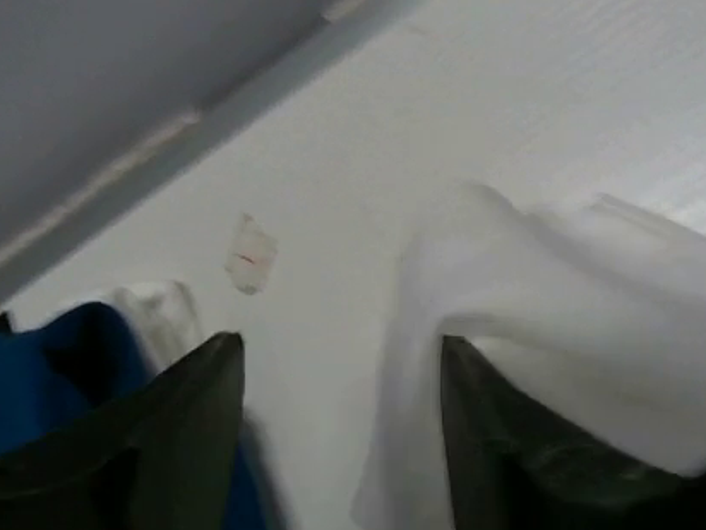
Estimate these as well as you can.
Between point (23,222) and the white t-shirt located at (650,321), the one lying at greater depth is point (23,222).
